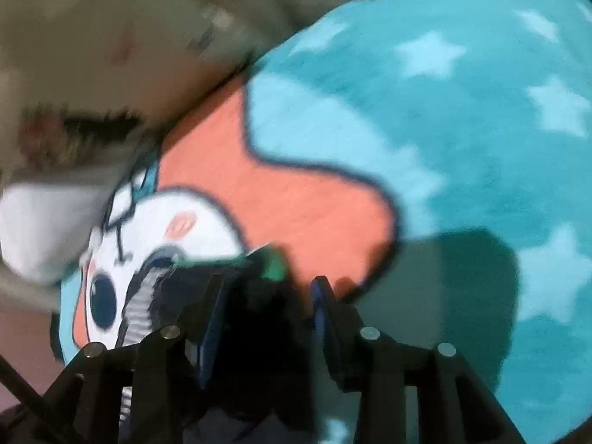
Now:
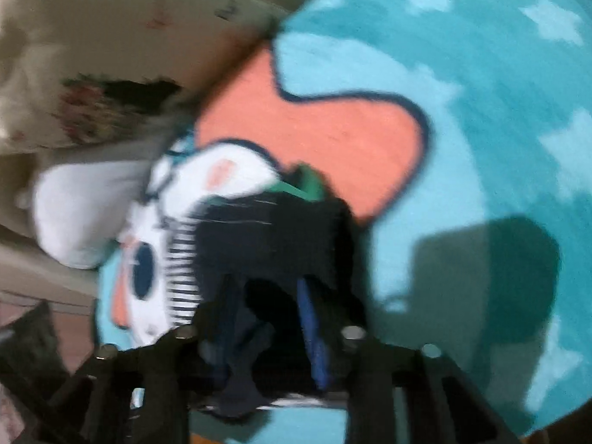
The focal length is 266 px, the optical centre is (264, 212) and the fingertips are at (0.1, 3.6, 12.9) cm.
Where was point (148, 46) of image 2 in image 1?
[114, 77]
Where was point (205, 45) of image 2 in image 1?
[175, 78]
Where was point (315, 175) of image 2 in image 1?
[279, 256]
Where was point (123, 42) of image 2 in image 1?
[86, 71]
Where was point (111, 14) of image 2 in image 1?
[75, 38]
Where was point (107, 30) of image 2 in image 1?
[68, 57]
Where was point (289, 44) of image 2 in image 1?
[266, 90]
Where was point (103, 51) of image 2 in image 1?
[63, 79]
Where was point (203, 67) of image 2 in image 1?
[170, 99]
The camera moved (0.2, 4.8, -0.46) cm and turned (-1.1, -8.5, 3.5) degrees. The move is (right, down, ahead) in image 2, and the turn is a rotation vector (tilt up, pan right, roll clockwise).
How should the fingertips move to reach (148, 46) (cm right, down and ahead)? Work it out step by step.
Match in image 1: (114, 77)
Lens distortion: too large to triangulate
Depth by eye ~ 20.2 cm
Right of the camera ~ -11.1 cm
Down from the camera ~ -16.0 cm
Offset = (right, down, depth) - fingertips = (-11.1, -16.0, 20.2) - (0.1, 3.6, 12.9) = (-11.2, -19.6, 7.3) cm
Is that point where the fingertips would close? no
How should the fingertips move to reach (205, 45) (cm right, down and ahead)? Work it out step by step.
Match in image 1: (175, 78)
Lens distortion: too large to triangulate
Depth by eye ~ 23.6 cm
Right of the camera ~ -6.2 cm
Down from the camera ~ -17.6 cm
Offset = (right, down, depth) - fingertips = (-6.2, -17.6, 23.6) - (0.1, 3.6, 12.9) = (-6.3, -21.2, 10.7) cm
Is that point where the fingertips would close? no
